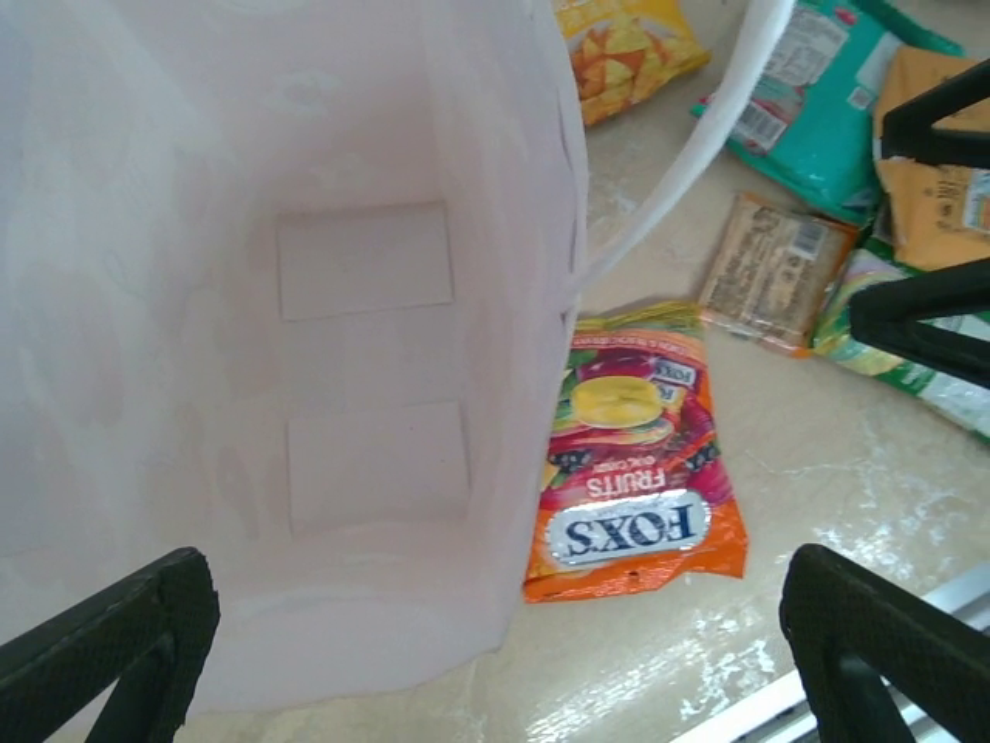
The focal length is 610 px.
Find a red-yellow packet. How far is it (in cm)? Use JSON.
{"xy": [638, 502], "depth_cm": 34.7}
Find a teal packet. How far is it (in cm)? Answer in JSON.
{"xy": [802, 132], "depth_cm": 37.4}
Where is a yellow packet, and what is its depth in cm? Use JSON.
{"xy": [627, 45], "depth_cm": 40.0}
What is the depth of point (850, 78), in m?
0.380
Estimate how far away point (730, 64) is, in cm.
41.9
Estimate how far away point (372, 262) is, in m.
0.395
